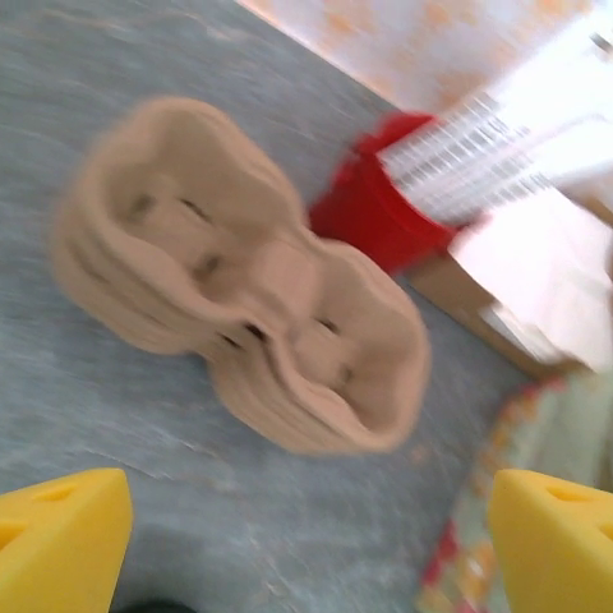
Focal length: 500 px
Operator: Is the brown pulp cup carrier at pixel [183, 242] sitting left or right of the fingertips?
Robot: left
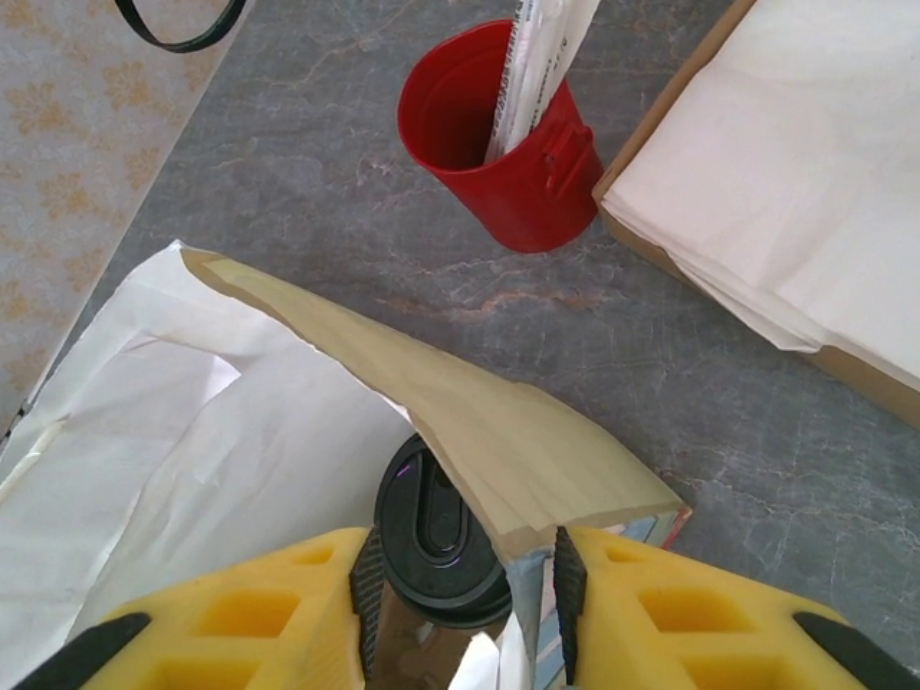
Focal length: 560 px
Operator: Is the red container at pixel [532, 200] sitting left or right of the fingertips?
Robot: right
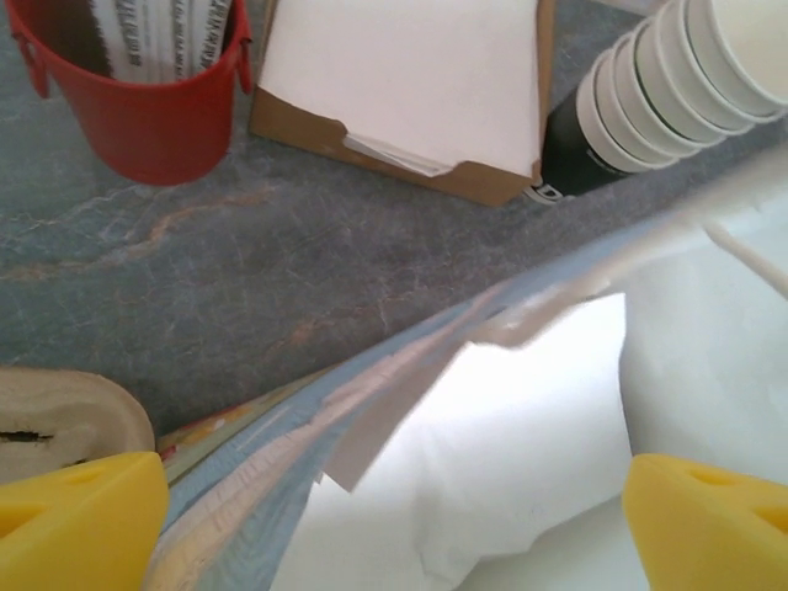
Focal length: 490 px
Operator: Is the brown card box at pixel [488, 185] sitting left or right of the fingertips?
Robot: right
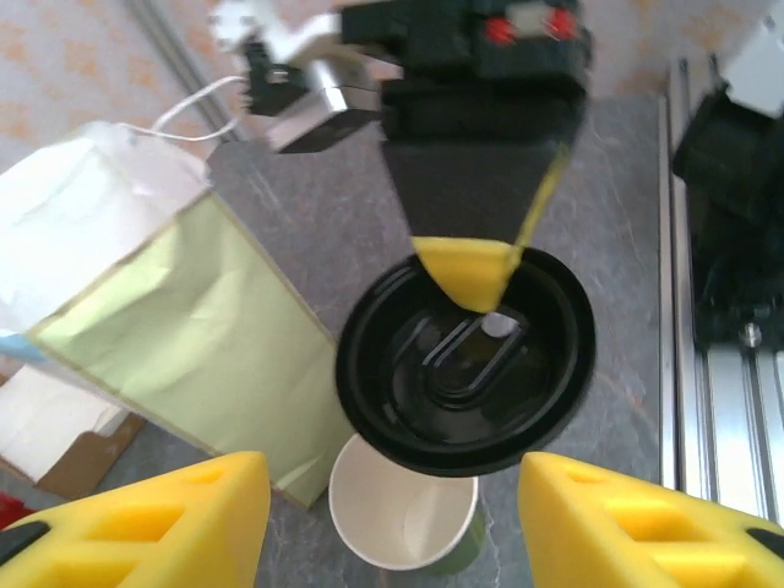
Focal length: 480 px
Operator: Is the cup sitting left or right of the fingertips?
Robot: right
